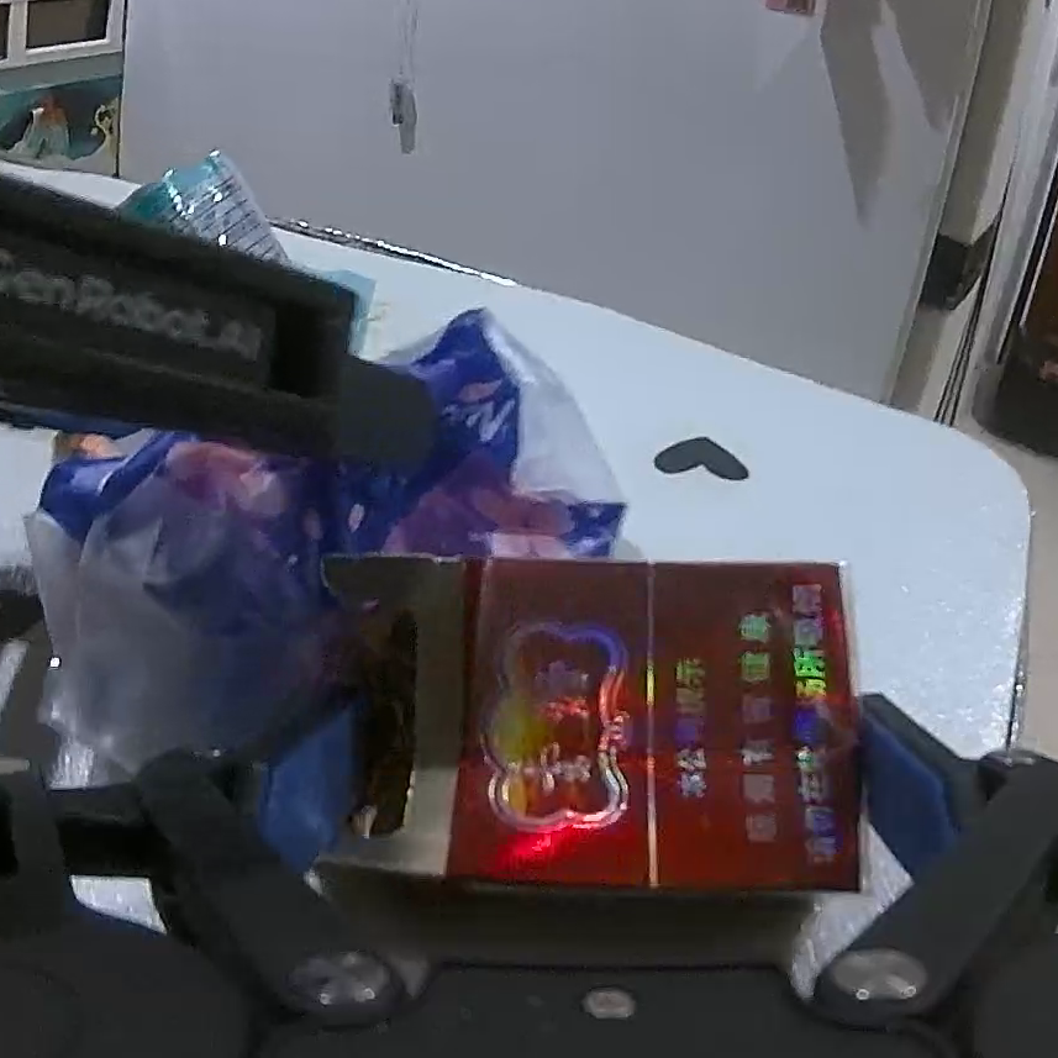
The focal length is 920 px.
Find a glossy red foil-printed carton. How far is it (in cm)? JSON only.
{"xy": [661, 724], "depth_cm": 11.9}
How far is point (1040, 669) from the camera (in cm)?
142.6
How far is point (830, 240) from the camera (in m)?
0.832
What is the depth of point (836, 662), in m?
0.123
